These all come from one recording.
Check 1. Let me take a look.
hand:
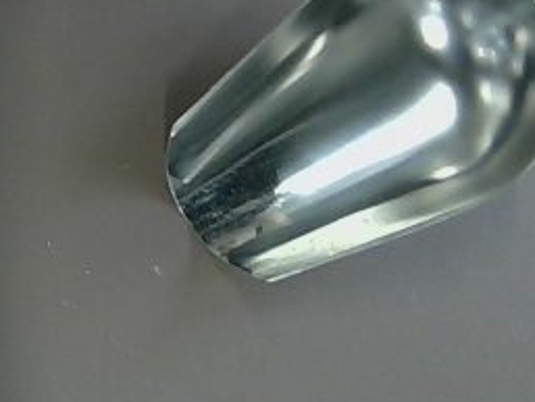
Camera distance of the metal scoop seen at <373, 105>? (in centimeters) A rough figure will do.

36 cm

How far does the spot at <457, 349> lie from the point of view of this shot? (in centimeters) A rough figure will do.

40 cm

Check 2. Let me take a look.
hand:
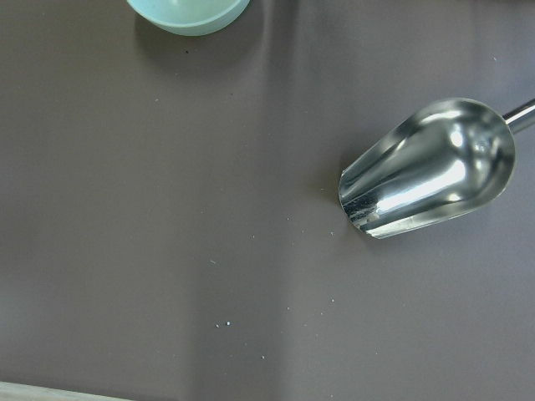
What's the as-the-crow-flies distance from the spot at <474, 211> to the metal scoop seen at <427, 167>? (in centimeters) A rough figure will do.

7 cm

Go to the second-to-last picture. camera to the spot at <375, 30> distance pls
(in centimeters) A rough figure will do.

36 cm

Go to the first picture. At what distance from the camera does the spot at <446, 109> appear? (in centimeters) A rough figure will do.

37 cm

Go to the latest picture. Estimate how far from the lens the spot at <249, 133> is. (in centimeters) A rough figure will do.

38 cm

